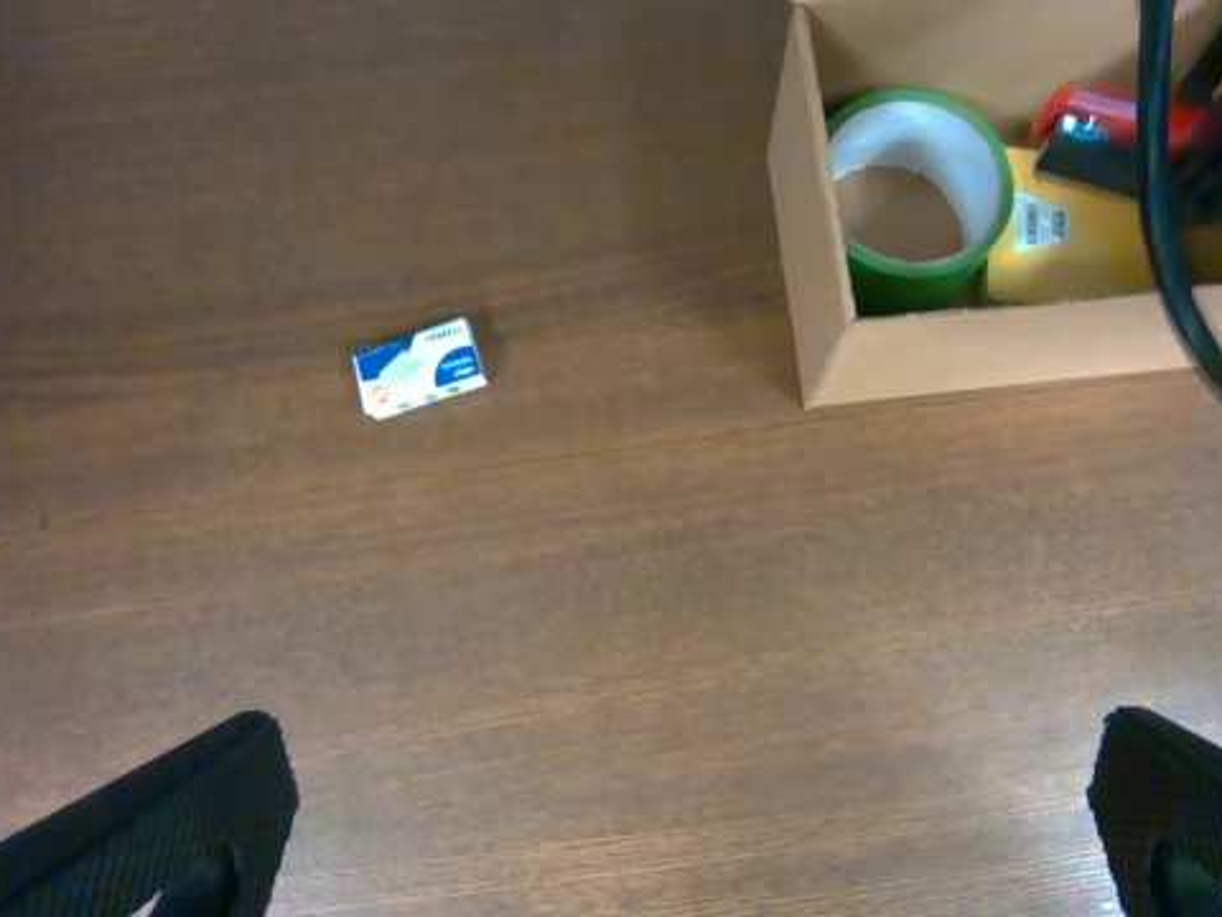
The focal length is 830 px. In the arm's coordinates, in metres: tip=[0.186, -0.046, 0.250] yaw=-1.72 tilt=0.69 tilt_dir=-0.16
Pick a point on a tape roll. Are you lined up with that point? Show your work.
Tape roll: pixel (902, 128)
Where the gripper would land if lowered straight down: (695, 683)
Gap right in the image ≈ 0.091 m
Gap up in the image ≈ 0.244 m
Image right, in the arm's axes = (cos(yaw), sin(yaw)) = (cos(-1.72), sin(-1.72)) = (-0.149, -0.989)
Image up, in the arm's axes = (-sin(yaw), cos(yaw)) = (0.989, -0.149)
Move = gap right · image right + gap up · image up = 0.091 · (-0.149, -0.989) + 0.244 · (0.989, -0.149) = (0.228, -0.126) m
Target = tip + move = (0.186, -0.046) + (0.228, -0.126) = (0.414, -0.172) m
Distance to move = √(0.228² + (-0.126)²) = 0.260 m
Lined up (within 0.02 m)? 0.260 ≥ 0.02, so no
